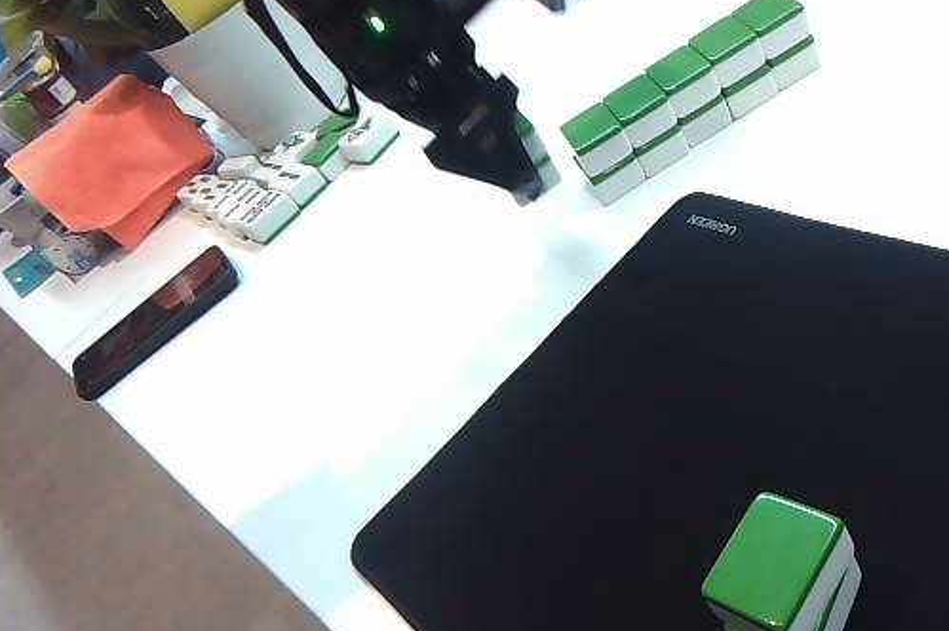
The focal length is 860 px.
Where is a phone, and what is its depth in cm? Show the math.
Location: (153, 318)
Opposite edges: (76, 388), (229, 262)
Span in the image = √((229 - 76)² + (388 - 262)²) = 198 px
Real span ≈ 15.5 cm
Distance from the camera = focal length · real span / span in the image = 860 · 15.5 / 198 = 67.3 cm
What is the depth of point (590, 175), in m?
0.542
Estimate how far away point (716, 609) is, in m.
0.291
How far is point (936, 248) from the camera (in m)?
0.406
